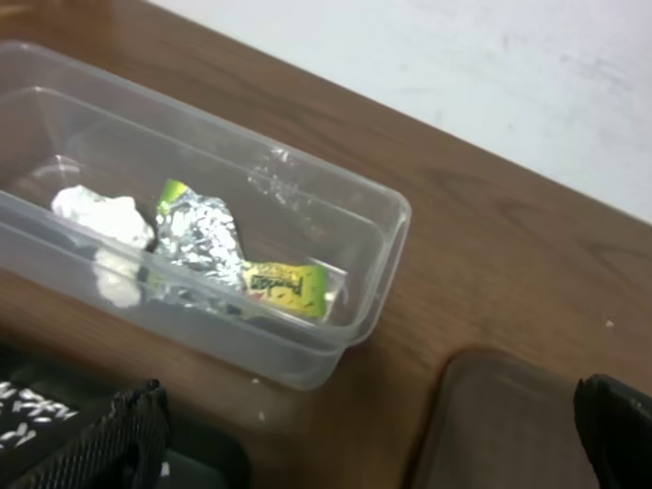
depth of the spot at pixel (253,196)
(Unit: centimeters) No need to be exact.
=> Looks like 37 cm.
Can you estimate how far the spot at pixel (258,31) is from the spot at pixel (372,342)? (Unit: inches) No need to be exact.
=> 18 in
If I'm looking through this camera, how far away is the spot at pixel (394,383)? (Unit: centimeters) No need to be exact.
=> 33 cm.
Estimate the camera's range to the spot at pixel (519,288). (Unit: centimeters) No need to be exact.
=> It's roughly 42 cm from the lens.
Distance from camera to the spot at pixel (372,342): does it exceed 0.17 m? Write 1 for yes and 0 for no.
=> 1
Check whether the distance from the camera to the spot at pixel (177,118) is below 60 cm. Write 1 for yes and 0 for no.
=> 1
